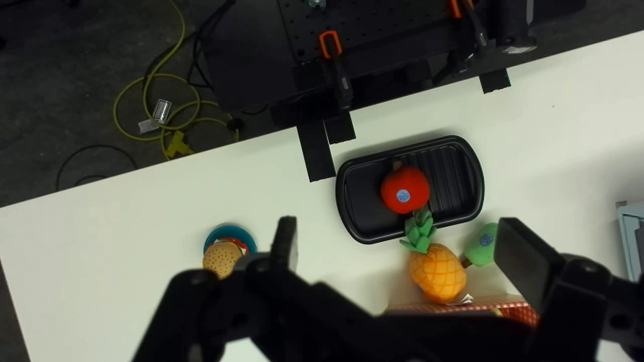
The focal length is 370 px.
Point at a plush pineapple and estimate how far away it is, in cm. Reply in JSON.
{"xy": [436, 270], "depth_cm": 59.6}
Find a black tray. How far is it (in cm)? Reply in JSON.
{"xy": [444, 156], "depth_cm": 65.6}
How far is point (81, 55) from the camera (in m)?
1.51
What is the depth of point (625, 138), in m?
0.66
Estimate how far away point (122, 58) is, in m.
1.50
